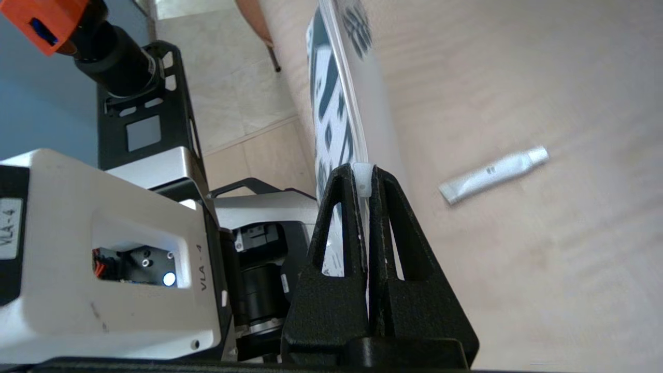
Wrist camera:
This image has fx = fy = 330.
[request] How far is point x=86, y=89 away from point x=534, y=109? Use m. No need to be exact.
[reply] 1.10 m
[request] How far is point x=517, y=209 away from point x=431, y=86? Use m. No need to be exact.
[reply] 0.12 m
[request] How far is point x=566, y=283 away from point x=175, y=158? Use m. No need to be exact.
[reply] 0.49 m
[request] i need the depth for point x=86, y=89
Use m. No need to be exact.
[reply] It's roughly 0.92 m from the lens.
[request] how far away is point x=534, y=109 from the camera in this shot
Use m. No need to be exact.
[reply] Its depth is about 0.24 m.
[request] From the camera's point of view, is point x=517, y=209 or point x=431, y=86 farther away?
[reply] The farther one is point x=431, y=86.
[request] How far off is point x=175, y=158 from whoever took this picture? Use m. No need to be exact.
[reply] I'd estimate 0.49 m.
